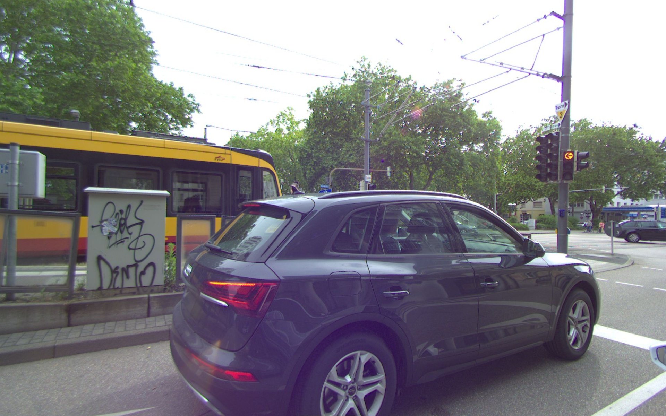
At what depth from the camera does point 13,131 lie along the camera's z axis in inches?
312

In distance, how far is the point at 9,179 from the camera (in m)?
3.66

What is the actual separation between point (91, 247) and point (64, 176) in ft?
19.6

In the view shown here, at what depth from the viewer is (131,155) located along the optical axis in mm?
9127

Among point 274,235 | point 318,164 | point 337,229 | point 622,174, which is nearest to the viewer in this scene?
point 274,235

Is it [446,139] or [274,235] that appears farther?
[446,139]

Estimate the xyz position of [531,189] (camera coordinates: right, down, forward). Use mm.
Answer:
(42465, -4426, 74149)

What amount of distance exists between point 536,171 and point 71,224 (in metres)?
11.1

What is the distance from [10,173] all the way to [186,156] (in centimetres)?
630

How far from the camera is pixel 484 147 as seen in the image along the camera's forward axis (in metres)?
43.9

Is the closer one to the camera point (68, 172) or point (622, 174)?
point (68, 172)

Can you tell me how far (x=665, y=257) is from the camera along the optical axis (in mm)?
12519

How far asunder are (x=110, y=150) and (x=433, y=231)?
9.25m

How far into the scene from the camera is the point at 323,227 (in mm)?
2242

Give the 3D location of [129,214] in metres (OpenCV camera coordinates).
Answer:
(-2.51, 0.05, 4.16)

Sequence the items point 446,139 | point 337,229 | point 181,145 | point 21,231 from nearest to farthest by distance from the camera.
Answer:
1. point 337,229
2. point 21,231
3. point 181,145
4. point 446,139

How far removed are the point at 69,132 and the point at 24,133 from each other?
33.0 inches

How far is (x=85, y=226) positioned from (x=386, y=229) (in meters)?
3.44

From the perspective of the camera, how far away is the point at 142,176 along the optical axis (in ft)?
37.8

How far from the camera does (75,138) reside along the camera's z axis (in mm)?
8532

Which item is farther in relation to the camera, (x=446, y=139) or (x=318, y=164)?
(x=318, y=164)

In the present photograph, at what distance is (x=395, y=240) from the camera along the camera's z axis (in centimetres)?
354

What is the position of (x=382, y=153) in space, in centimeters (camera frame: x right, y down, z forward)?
(514, -604, 3757)
